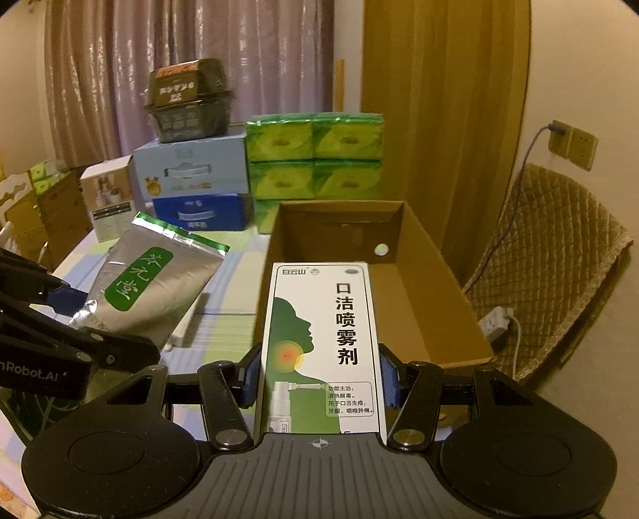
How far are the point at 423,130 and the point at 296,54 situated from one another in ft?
3.10

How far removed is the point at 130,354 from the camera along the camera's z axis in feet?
0.41

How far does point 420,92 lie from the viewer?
686mm

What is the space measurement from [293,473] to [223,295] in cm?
48.7

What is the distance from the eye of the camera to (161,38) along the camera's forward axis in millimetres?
1129

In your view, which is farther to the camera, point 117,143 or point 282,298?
point 117,143

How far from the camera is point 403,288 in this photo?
51.7cm

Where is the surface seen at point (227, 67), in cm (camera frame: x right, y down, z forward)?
(-47.8, -102.4, 131.7)

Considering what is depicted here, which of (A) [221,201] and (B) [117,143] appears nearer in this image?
(A) [221,201]

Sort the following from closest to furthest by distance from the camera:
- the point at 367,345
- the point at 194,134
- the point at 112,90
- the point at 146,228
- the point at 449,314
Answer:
the point at 367,345 → the point at 146,228 → the point at 449,314 → the point at 194,134 → the point at 112,90

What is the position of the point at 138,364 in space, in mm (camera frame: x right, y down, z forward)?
(-94, 53, 130)

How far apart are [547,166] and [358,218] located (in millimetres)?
608

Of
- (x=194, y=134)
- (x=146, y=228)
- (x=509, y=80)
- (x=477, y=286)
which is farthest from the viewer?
(x=477, y=286)

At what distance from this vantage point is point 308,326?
133mm

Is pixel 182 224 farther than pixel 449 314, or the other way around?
pixel 182 224

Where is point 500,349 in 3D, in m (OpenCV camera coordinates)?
(0.507, 0.244, 0.712)

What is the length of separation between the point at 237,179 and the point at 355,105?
1.354ft

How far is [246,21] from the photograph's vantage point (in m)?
1.17

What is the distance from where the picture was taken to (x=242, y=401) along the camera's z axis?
0.10 meters

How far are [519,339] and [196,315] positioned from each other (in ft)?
2.42

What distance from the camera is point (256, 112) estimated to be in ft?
4.80

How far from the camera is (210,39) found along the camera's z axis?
1204 mm

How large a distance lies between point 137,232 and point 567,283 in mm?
762
